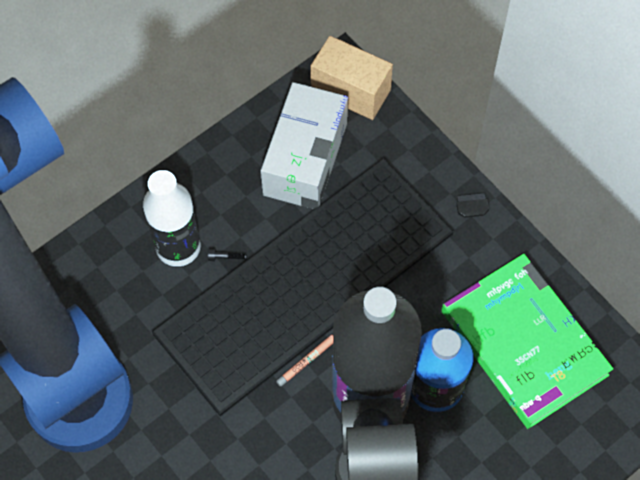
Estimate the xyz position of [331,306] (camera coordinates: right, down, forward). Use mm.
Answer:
(14, 78, 1563)

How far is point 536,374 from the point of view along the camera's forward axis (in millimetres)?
1520

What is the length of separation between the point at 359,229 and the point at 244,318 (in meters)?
0.178

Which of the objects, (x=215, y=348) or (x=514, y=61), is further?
(x=514, y=61)

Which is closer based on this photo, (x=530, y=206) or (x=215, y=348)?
(x=215, y=348)

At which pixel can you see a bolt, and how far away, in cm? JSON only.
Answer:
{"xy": [224, 255], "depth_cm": 159.6}

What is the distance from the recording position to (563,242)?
97.14 inches

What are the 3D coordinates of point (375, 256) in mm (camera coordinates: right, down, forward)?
(66, 20, 1589)

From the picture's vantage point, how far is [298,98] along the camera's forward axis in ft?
5.307

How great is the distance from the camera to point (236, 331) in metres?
1.554

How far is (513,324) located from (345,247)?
0.721ft

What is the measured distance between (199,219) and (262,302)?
140mm

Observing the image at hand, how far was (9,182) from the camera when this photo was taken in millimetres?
1310

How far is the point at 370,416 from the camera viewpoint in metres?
1.259

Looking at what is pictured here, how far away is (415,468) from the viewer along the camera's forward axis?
3.760 feet

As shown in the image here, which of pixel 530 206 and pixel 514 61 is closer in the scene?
pixel 514 61

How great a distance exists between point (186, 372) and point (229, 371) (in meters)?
0.050

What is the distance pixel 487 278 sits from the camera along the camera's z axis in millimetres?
1569
